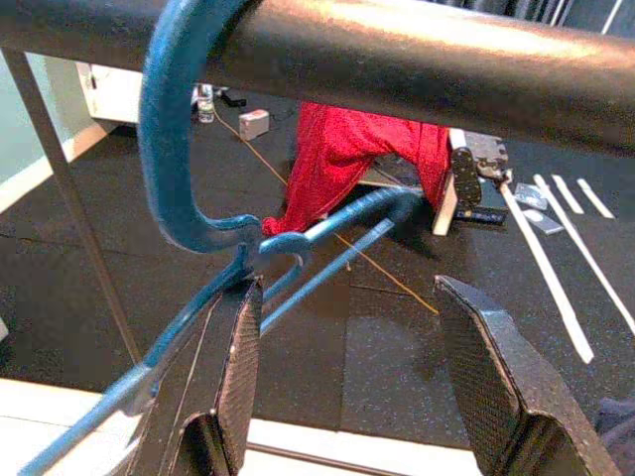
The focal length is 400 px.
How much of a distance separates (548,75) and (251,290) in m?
0.087

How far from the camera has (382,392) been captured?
99.2 centimetres

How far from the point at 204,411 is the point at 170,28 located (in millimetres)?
66

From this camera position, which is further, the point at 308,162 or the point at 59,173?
the point at 308,162

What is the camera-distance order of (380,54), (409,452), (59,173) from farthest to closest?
(409,452) → (59,173) → (380,54)

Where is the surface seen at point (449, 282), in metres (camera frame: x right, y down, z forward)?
(0.035, 0.013, 0.107)

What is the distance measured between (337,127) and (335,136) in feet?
0.093

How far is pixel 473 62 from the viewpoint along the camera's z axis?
93mm

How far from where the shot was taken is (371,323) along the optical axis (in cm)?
114.3

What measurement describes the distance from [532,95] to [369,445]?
37.73 inches

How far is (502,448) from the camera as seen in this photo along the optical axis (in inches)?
2.89

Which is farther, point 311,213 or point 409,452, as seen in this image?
point 311,213

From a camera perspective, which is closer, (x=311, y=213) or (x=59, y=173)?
(x=59, y=173)

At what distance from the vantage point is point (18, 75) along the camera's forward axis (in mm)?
391

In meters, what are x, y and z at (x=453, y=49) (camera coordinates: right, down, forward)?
(0.031, -0.042, 0.092)

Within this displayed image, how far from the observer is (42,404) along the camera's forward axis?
2.930 ft

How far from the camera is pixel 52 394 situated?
909 mm

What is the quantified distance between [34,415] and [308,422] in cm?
59.5

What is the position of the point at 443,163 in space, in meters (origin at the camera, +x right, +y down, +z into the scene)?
(0.349, -0.194, 1.119)

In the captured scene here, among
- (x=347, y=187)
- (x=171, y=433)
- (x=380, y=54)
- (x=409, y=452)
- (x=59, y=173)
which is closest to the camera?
(x=171, y=433)

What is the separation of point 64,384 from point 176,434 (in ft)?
3.539

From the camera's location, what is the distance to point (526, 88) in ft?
0.315

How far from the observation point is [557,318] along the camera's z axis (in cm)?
122.8
